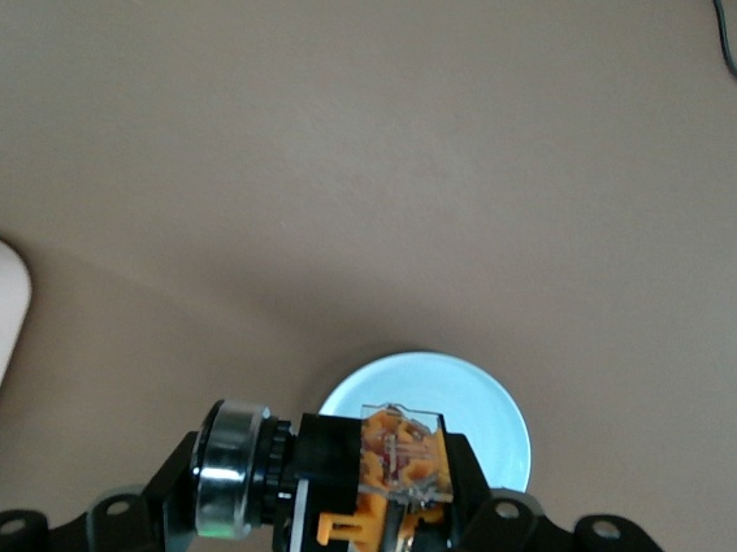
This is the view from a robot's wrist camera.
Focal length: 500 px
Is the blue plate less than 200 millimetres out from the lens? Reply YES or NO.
NO
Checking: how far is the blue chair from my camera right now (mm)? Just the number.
can't see any blue chair
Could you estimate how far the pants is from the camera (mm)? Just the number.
not found
